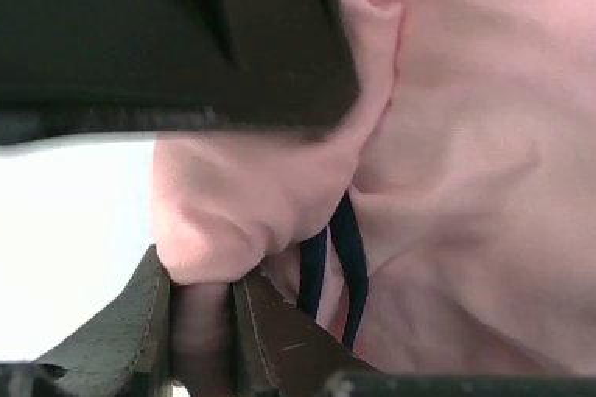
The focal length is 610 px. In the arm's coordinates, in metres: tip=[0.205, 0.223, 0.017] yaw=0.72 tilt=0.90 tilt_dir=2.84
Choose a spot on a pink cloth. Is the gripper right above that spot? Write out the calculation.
Pink cloth: at (515, 154)
Going straight down, the gripper lands at: (225, 251)
Gap right in the picture ≈ 0.067 m
Gap up in the picture ≈ 0.028 m
Picture right, in the arm's axes = (cos(yaw), sin(yaw)) = (cos(0.72), sin(0.72)) = (0.752, 0.659)
Picture up, in the arm's axes = (-sin(yaw), cos(yaw)) = (-0.659, 0.752)
Move = gap right × picture right + gap up × picture up = 0.067 × (0.752, 0.659) + 0.028 × (-0.659, 0.752) = (0.032, 0.065) m
Goal = tip + move = (0.205, 0.223) + (0.032, 0.065) = (0.237, 0.288) m
Length of the move = √(0.032² + 0.065²) = 0.072 m
Lined up (within 0.02 m)? 0.072 ≥ 0.02, so no
